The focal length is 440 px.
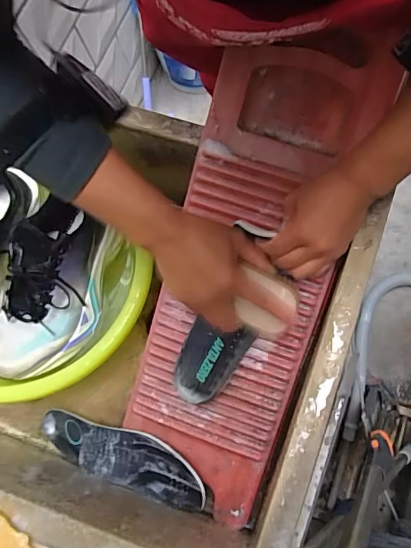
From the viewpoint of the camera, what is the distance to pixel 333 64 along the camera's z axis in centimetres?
46.3

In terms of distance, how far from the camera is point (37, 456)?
63.1 centimetres

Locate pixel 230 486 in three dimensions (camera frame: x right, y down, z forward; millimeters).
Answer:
(34, 268, 537)

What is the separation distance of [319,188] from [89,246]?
0.311 metres

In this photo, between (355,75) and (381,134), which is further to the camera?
(355,75)

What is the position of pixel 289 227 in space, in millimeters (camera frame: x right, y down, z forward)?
(85, -45, 429)

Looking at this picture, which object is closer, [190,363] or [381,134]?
[381,134]

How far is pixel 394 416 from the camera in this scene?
1.051 meters

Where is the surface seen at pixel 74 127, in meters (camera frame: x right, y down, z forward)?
(-0.105, -0.119, 0.387)

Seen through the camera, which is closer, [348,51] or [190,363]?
[348,51]

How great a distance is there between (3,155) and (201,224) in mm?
171

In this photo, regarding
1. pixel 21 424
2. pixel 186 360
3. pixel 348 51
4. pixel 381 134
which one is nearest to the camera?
pixel 381 134

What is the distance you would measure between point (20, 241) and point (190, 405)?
28.8 centimetres

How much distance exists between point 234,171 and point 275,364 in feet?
0.739

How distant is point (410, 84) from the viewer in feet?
1.185

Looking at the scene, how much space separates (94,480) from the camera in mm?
575

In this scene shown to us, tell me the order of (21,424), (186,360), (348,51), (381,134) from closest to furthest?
(381,134) → (348,51) → (186,360) → (21,424)

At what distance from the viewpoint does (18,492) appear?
449 mm

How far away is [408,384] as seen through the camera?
1124 mm

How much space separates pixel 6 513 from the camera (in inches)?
16.89

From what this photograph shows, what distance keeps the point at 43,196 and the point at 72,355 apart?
230 millimetres

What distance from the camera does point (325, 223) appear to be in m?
0.415

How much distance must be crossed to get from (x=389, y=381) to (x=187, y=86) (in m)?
1.109
